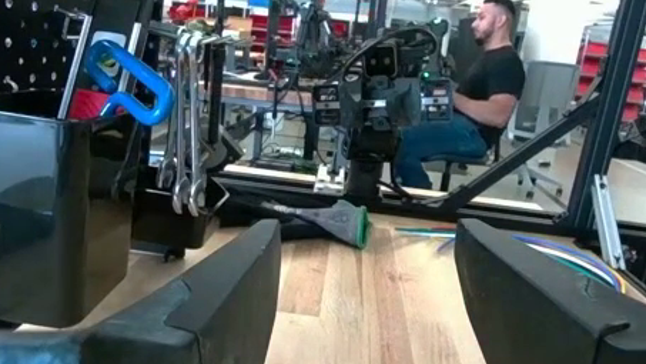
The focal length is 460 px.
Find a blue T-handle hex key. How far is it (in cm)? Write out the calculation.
Position in the image: (106, 49)
Opposite edges: (105, 116), (142, 63)
Size in the image = sqrt((142 - 105)**2 + (116 - 63)**2) = 65 px
Real size ~ 4.0 cm
Depth = focal length * real size / size in the image = 460 * 4.0 / 65 = 28.3 cm
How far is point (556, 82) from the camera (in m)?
3.50
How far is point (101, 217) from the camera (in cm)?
29.5
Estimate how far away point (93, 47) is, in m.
0.31
